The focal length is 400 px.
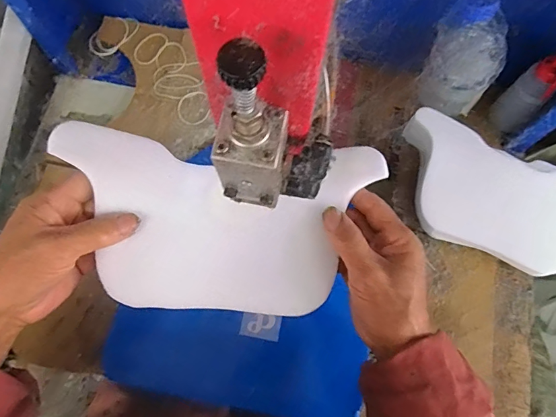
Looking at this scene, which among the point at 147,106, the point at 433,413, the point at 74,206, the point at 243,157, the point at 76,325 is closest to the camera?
the point at 243,157

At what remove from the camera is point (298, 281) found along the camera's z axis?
0.326m

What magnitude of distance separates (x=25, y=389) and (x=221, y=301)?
174 millimetres

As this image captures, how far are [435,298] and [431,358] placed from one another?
0.225 m

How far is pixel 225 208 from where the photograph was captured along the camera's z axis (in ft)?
1.075

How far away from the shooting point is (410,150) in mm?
550

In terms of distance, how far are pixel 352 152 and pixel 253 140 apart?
0.478ft

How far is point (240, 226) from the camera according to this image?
1.076 ft

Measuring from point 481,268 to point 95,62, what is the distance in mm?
599

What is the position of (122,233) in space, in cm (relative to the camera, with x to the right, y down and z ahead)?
(-12.0, 1.9, 31.0)

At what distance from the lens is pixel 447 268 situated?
50.6cm

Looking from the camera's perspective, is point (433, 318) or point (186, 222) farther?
point (433, 318)

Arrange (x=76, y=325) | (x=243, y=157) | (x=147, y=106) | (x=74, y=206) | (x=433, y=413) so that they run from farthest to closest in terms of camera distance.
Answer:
1. (x=147, y=106)
2. (x=76, y=325)
3. (x=74, y=206)
4. (x=433, y=413)
5. (x=243, y=157)

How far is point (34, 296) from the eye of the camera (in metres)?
0.284

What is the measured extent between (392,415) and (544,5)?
46.5 cm

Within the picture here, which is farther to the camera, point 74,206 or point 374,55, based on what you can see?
point 374,55

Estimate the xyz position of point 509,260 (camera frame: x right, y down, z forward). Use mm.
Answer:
(270, 61, 472)

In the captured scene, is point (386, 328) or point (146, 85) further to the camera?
point (146, 85)

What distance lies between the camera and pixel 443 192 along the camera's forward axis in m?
0.465

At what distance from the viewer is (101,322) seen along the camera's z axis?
1.576ft

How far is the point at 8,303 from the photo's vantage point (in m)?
0.277

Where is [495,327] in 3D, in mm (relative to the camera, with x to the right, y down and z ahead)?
(263, 144, 489)

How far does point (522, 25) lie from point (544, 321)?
537 mm
